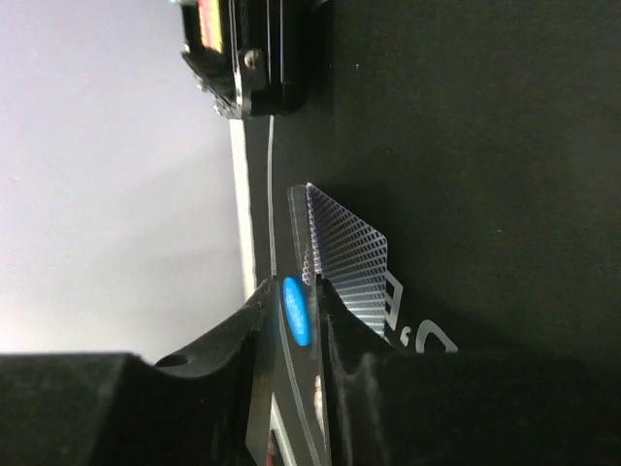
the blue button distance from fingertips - 122 mm
